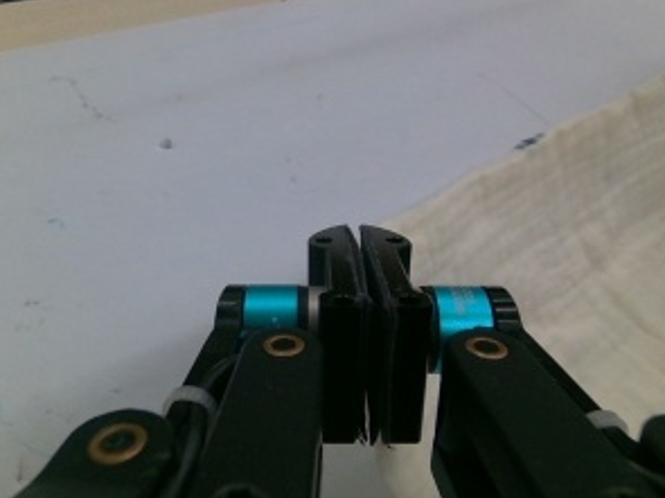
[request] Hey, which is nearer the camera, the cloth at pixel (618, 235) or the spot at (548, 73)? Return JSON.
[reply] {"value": "cloth at pixel (618, 235)"}
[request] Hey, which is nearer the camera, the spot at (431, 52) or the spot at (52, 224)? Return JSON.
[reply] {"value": "spot at (52, 224)"}
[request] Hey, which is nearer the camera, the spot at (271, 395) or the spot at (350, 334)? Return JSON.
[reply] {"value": "spot at (271, 395)"}
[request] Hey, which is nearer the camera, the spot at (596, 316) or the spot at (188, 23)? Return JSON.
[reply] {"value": "spot at (596, 316)"}
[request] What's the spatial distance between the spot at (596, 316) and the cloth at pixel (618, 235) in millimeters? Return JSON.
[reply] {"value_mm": 51}
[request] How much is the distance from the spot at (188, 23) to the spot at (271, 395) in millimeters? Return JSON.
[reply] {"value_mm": 268}
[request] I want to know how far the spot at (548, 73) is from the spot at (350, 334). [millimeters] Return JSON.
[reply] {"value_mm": 297}
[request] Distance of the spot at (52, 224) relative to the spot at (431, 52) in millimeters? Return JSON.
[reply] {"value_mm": 235}
